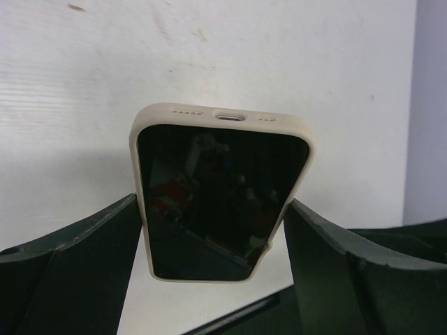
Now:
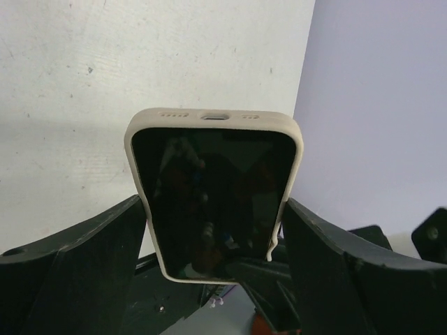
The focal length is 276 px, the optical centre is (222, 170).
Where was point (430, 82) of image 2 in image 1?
out of view
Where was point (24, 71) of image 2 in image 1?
hidden
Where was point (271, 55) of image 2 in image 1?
[370, 84]
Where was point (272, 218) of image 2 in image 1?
on the gripper
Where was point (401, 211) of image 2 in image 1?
out of view
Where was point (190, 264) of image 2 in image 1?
moved
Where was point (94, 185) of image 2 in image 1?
hidden
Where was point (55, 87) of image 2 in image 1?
hidden
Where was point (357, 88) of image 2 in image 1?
out of view
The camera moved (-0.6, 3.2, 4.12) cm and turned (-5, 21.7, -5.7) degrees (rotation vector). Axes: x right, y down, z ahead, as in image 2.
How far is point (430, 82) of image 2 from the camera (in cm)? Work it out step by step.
Match in image 1: out of view, so can't triangulate
Estimated depth ≈ 62.0 cm
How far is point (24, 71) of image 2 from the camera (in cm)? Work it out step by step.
Match in image 1: hidden, so can't triangulate
Estimated depth ≈ 21.4 cm
